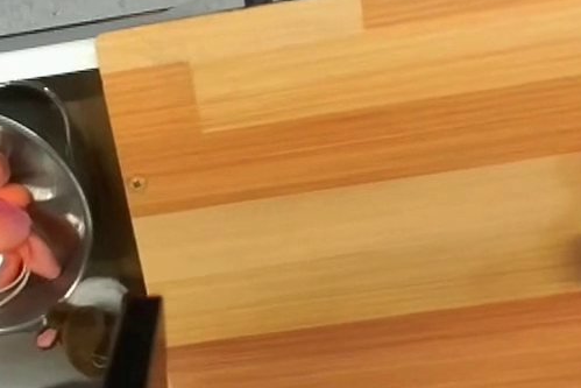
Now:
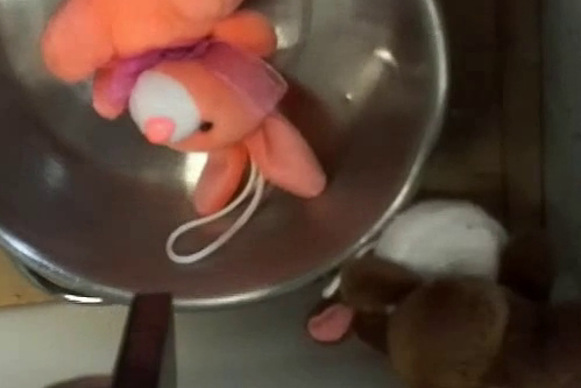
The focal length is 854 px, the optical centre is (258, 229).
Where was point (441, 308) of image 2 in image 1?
[83, 322]
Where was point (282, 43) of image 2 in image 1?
[41, 198]
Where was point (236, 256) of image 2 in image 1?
[9, 309]
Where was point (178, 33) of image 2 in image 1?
out of view
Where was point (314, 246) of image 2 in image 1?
[45, 301]
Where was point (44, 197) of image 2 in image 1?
out of view
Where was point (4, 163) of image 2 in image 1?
out of view
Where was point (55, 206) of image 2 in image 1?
out of view
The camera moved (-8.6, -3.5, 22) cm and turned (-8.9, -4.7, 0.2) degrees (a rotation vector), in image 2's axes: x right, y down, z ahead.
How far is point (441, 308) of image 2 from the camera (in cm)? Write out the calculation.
Same point in image 1: (83, 322)
Lens distortion: small
Without the rotation = (83, 322) rotated by (8.9, 4.7, -0.2) degrees = (156, 189)
Parallax in x = 156 - 441 = -285 px
Pixels from centre = 156 - 258 = -102 px
Depth = (focal length * move right - pixels from centre * move ahead) / parallax = (854 * (-8.6) - (-102) * 22) / (-285) = (-7344.4 - (-2244)) / (-285) = -5100.4 / (-285) = 17.9 cm
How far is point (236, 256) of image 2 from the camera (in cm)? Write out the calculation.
Same point in image 1: (9, 309)
Lens distortion: small
Without the rotation = (9, 309) rotated by (8.9, 4.7, -0.2) degrees = (84, 176)
Parallax in x = 84 - 236 = -152 px
Pixels from centre = 84 - 258 = -174 px
Depth = (focal length * move right - pixels from centre * move ahead) / parallax = (854 * (-8.6) - (-174) * 22) / (-152) = (-7344.4 - (-3828)) / (-152) = -3516.4 / (-152) = 23.1 cm
